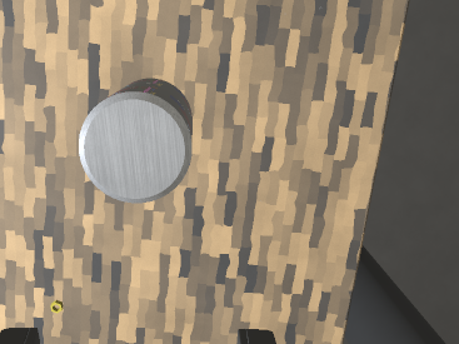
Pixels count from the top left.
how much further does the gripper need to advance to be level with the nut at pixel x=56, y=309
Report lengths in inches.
Around 9.3 in to go.

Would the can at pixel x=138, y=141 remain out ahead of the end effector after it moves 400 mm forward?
No.

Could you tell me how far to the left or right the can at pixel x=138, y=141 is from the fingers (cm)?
It's 1.3 cm left.

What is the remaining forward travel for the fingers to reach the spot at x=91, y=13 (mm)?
The spot at x=91, y=13 is 303 mm ahead.

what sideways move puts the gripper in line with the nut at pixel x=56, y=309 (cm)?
10.1 cm left, roughly.

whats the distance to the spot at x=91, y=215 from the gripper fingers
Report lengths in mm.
Around 303 mm to the spot at x=91, y=215.

